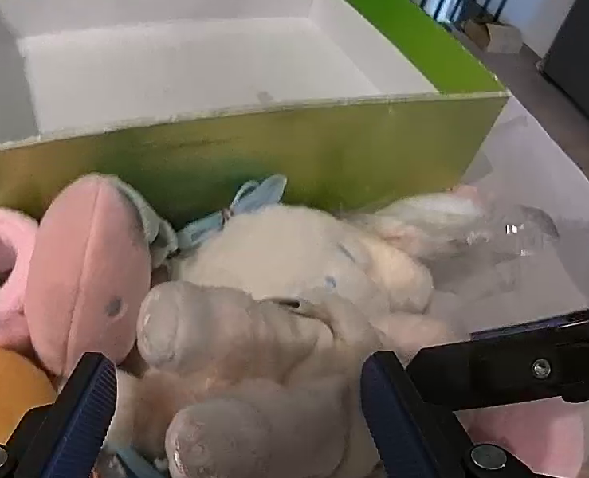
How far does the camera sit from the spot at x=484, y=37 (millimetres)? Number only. 2139
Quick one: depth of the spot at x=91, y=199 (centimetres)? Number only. 13.2
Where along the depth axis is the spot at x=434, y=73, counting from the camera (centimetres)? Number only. 28.0
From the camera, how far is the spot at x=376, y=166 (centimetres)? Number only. 21.0
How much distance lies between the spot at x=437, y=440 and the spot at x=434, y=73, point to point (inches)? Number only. 9.8
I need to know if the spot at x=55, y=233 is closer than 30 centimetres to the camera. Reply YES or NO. YES.
